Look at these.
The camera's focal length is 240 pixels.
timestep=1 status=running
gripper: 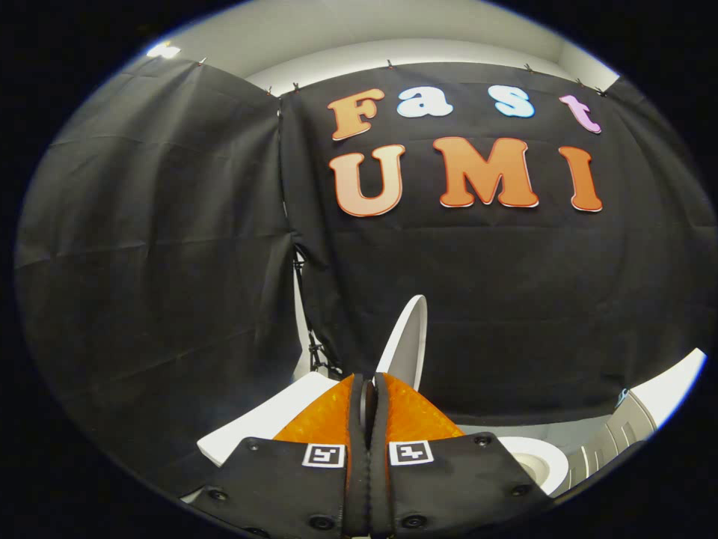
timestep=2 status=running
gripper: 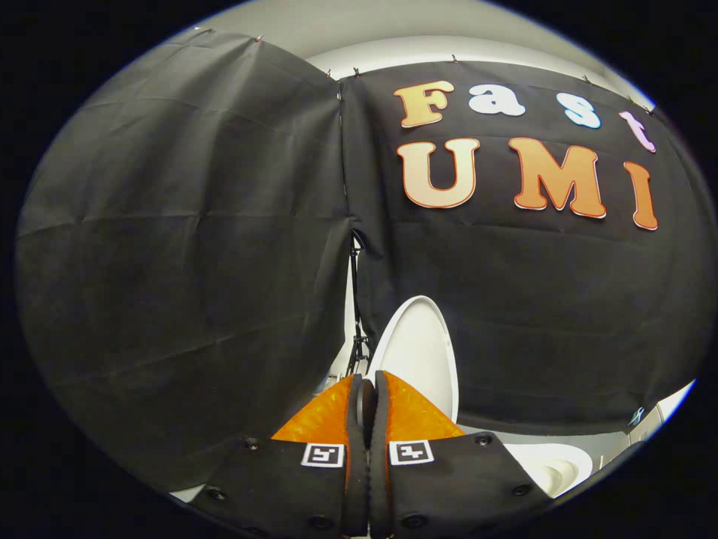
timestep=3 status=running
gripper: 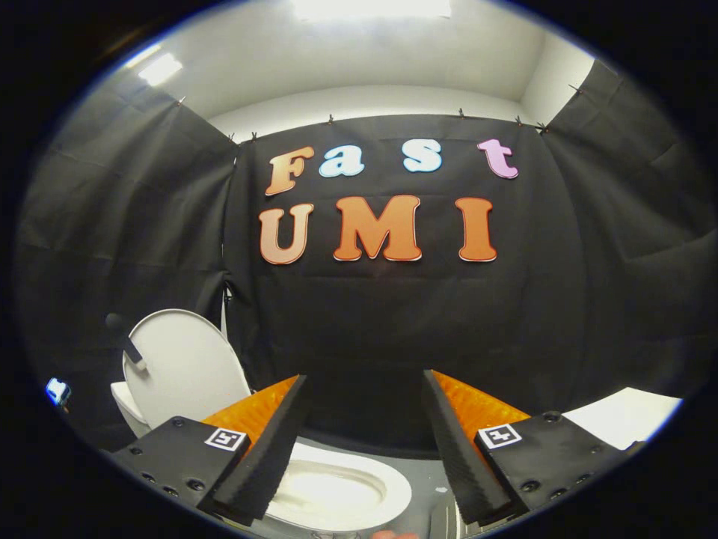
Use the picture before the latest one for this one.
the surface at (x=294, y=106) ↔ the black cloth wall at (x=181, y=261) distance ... 87.5 cm
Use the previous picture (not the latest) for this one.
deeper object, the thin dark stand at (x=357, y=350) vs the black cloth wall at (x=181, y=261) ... the thin dark stand
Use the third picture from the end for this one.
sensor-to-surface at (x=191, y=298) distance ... 67.5 cm
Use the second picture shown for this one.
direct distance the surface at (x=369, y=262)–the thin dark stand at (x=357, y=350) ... 57.1 cm
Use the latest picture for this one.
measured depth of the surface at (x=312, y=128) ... 140.0 cm
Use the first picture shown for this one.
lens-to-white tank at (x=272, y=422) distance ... 33.2 cm
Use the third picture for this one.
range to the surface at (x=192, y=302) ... 109.8 cm
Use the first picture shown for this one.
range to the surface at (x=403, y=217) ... 99.6 cm
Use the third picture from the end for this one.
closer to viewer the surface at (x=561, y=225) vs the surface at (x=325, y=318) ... the surface at (x=561, y=225)
